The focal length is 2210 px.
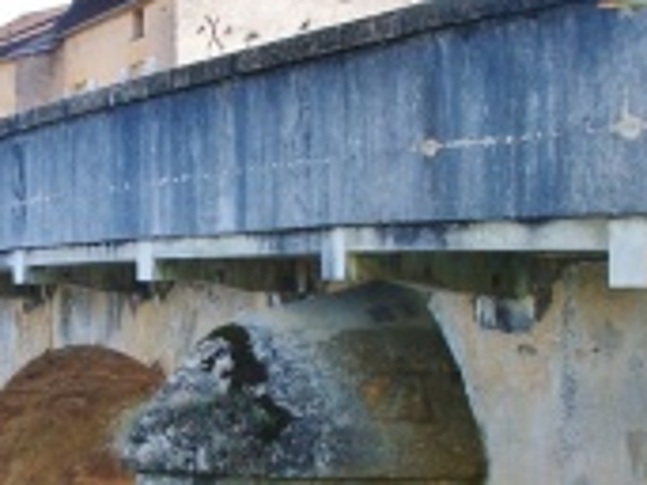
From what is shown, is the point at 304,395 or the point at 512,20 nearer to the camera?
the point at 512,20

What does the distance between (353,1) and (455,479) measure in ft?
70.3

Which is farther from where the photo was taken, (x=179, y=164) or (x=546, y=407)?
(x=179, y=164)

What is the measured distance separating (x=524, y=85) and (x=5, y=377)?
9.52m

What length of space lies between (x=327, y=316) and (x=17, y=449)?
29.6 ft

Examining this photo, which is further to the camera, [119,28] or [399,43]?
[119,28]

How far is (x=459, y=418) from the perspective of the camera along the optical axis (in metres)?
9.81

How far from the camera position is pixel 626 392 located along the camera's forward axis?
840 centimetres

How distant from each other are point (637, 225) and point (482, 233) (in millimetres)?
1106

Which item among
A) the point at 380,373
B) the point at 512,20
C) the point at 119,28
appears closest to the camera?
the point at 512,20

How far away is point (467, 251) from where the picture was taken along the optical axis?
8551 mm

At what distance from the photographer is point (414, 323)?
9997 millimetres

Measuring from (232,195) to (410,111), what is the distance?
1960mm

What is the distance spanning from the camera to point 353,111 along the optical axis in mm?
9231

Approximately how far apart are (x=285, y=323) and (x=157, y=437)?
2.62 feet

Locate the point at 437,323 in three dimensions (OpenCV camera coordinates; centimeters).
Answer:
(50, 36, 994)

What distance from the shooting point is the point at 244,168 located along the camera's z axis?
1039 cm

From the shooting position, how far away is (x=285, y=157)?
9914 millimetres

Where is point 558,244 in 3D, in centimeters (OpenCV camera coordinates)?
(80, 1, 772)

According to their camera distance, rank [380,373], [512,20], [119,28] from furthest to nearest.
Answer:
[119,28]
[380,373]
[512,20]

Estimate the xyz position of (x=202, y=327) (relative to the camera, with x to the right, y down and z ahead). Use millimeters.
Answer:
(-685, 482, 12540)

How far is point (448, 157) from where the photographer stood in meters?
8.50

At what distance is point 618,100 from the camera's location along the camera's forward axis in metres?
7.40
